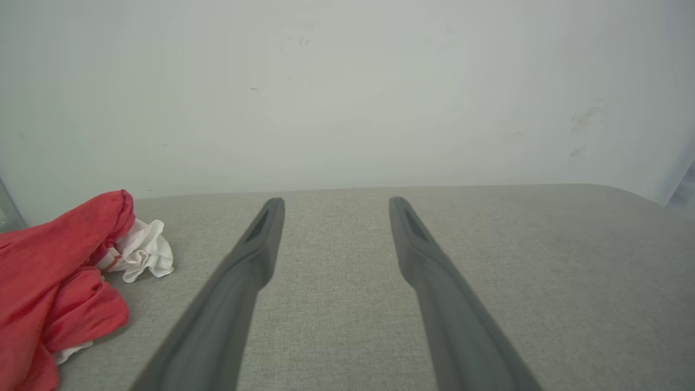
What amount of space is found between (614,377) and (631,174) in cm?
91.8

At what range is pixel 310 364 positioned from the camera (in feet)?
0.68

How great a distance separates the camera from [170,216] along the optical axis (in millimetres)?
397

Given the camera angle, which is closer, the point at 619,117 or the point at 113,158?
the point at 113,158

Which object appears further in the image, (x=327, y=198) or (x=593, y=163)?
(x=593, y=163)

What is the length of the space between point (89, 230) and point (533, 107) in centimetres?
85.6

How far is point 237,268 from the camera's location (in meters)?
0.07

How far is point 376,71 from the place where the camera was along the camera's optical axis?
1.858ft

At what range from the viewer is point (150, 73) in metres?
0.51

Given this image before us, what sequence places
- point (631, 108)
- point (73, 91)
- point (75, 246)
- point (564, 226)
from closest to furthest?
point (75, 246)
point (564, 226)
point (73, 91)
point (631, 108)

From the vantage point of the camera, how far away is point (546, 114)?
0.66 meters

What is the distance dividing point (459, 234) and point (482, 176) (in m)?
0.42

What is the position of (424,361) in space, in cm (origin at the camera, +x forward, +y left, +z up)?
(21.0, -6.5, -14.1)

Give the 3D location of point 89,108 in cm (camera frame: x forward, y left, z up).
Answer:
(52.5, 52.3, 16.2)

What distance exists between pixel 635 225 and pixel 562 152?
373 millimetres

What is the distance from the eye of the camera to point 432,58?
0.57 meters

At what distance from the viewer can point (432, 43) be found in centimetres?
55.7
